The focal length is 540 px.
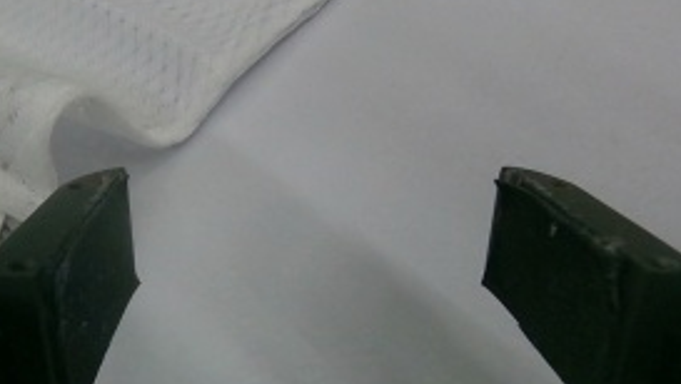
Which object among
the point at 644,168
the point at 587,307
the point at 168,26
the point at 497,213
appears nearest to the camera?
the point at 587,307

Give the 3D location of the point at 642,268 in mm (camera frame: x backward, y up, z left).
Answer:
(-70, -9, -36)

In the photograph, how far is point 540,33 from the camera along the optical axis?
17.5 centimetres

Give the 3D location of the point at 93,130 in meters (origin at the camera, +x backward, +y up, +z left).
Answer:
(-0.155, 0.018, 0.074)

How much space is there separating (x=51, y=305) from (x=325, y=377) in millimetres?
78

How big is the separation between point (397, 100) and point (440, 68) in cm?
1.8

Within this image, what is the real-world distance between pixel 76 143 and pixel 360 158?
85 mm

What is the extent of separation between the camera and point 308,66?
0.171 m

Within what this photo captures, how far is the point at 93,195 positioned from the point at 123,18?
0.396ft

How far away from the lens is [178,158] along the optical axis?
0.154m

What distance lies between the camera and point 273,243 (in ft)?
0.472

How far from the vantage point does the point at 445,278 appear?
0.456ft

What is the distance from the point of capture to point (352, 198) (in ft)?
0.491

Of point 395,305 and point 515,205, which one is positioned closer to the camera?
point 515,205

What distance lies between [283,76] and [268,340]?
8.2 cm

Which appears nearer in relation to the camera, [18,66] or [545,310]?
[545,310]

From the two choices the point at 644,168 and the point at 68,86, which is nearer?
the point at 68,86

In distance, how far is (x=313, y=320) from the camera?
0.134m

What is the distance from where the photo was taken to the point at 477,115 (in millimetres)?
162

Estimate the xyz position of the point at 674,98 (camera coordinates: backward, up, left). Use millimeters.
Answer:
(-163, 26, -93)

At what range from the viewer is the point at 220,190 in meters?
0.150

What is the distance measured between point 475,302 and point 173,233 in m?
0.079

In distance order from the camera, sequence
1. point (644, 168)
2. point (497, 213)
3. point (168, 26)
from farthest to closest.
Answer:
point (168, 26), point (644, 168), point (497, 213)
